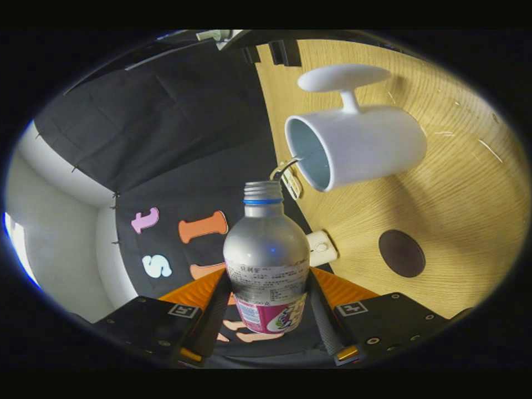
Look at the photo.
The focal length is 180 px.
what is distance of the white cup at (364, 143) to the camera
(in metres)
Maybe 0.09m.
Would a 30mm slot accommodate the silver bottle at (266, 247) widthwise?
No.
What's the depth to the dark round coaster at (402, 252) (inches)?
I'd estimate 7in.
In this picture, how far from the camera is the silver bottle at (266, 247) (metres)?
Approximately 0.10m.
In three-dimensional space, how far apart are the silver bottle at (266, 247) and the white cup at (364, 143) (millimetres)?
My estimate is 93mm.
